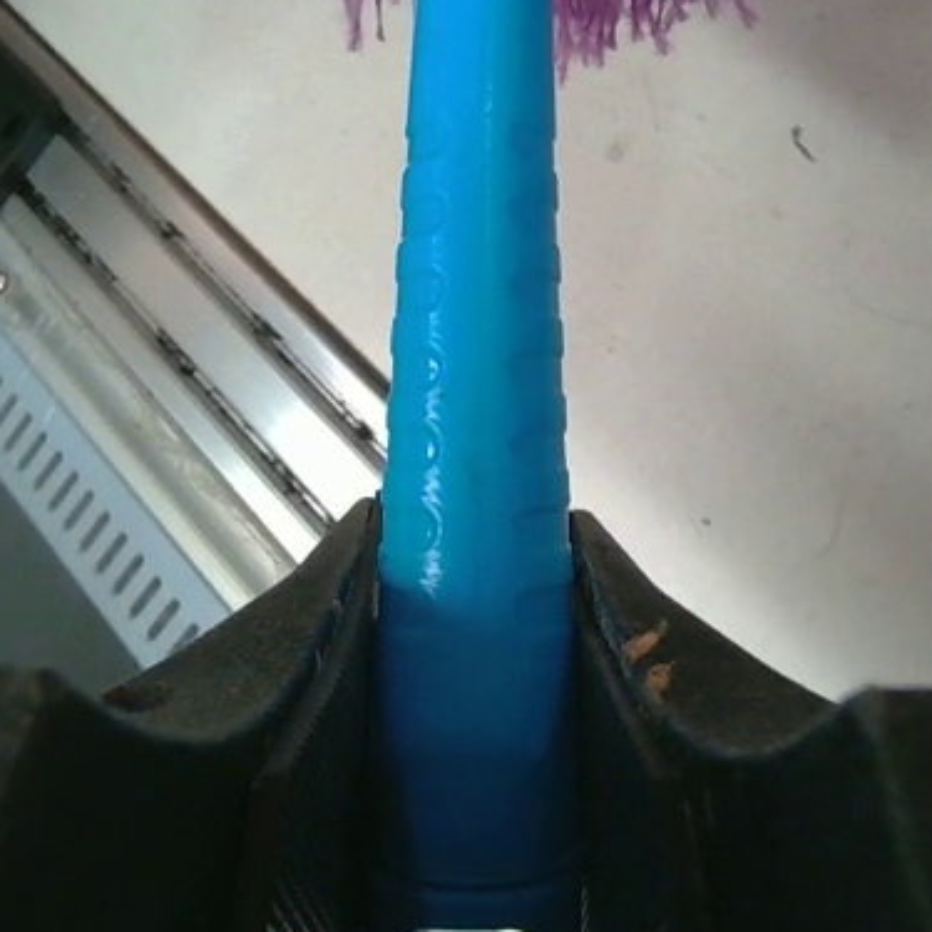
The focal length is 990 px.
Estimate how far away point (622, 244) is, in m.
0.297
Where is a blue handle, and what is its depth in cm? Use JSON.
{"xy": [473, 632], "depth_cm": 10.2}
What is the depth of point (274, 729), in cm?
6.6
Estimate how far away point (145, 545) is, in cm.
34.5
